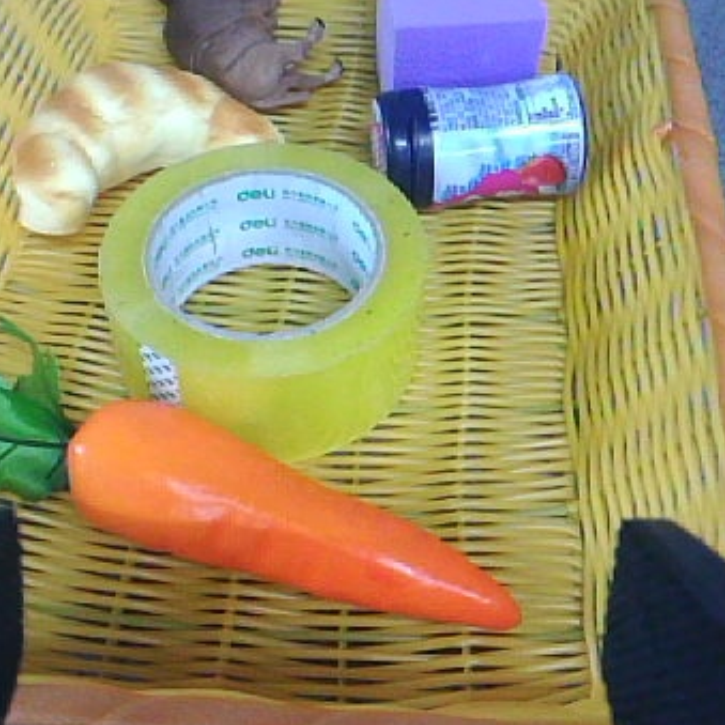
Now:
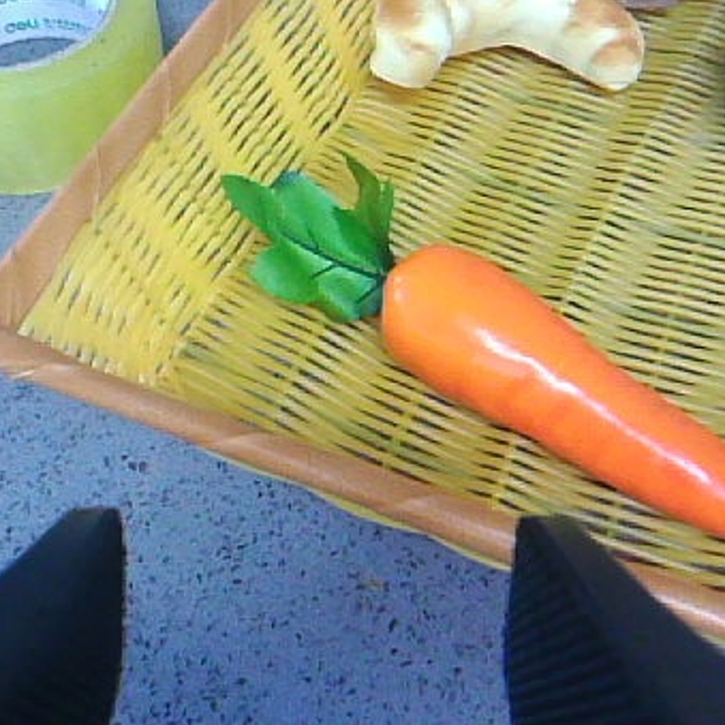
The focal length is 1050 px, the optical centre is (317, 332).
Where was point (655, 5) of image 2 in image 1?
[291, 99]
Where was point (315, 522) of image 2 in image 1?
hidden
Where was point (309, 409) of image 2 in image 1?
hidden
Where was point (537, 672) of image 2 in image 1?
on the gripper
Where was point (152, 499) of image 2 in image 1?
out of view
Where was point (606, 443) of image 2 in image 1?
[313, 561]
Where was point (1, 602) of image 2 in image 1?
on the gripper
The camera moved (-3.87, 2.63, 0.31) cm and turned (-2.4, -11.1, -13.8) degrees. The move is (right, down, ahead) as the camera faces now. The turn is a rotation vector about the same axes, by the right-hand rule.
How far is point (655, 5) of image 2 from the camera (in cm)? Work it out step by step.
Same point in image 1: (291, 99)
Lens distortion: small
Corrected for the turn = (291, 99) rotated by (2.4, 11.1, 13.8) degrees = (559, 73)
Shift in x = 559 - 655 = -96 px
Pixels from centre = 559 - 317 = 242 px
Depth = (focal length * move right - pixels from centre * move ahead) / shift = (1050 * (-3.87) - 242 * 0.31) / (-96) = (-4063.5 - 75.02) / (-96) = -4138.52 / (-96) = 43.1 cm
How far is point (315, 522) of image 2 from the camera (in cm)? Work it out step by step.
Same point in image 1: hidden, so can't triangulate
Depth: about 31.7 cm
